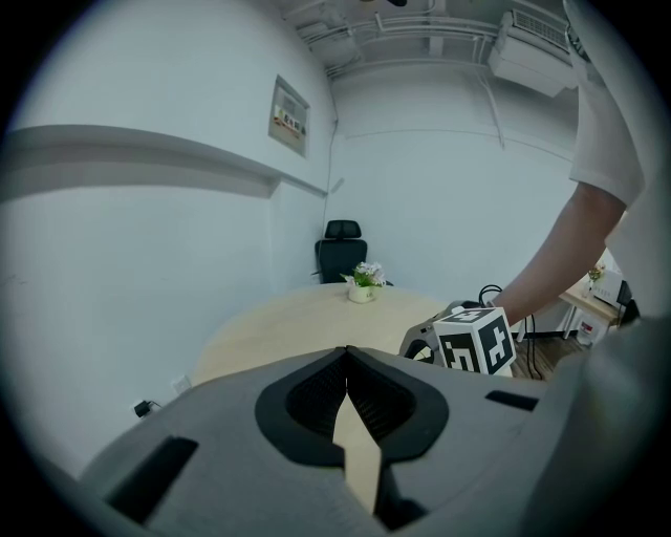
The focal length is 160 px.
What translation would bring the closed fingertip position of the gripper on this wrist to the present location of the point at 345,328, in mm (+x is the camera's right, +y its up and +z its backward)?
(11, -150, -408)

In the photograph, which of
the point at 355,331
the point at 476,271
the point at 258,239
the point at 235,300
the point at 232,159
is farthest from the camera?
the point at 476,271

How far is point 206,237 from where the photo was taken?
0.654 metres

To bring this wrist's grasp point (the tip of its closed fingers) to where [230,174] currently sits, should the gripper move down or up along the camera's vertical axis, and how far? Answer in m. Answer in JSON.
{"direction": "up", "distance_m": 0.589}

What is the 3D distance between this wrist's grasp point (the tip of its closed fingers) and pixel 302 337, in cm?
41.6

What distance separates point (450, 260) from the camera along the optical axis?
1.298 metres

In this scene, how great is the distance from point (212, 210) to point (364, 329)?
2.999ft

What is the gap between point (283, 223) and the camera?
1.074 m

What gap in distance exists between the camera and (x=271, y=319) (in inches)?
22.44

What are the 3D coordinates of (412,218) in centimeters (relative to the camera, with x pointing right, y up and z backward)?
(67.3, 46.7, -136.2)

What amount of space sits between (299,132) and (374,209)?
3.134 feet

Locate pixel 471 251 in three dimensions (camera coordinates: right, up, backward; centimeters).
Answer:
(120.5, 16.3, -121.1)

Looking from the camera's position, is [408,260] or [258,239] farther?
[408,260]

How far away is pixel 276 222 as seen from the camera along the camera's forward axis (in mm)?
1058

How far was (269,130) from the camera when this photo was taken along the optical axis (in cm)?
77.8

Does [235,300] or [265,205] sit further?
[265,205]

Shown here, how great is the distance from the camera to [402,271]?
148.2cm

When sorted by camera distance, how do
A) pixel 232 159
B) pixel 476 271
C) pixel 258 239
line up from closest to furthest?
pixel 232 159 < pixel 258 239 < pixel 476 271

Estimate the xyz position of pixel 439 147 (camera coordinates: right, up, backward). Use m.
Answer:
(0.946, 1.154, -1.137)

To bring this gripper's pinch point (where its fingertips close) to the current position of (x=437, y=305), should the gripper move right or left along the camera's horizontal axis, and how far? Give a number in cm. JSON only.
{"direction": "right", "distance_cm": 44.3}

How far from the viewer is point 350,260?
1514mm

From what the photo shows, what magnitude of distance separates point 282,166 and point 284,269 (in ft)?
2.333

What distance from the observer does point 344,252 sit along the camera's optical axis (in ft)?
4.941

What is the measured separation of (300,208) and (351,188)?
0.612 metres

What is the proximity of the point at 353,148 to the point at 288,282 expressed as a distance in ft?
4.860

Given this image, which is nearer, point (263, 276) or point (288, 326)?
point (288, 326)

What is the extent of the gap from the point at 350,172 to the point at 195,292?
1613mm
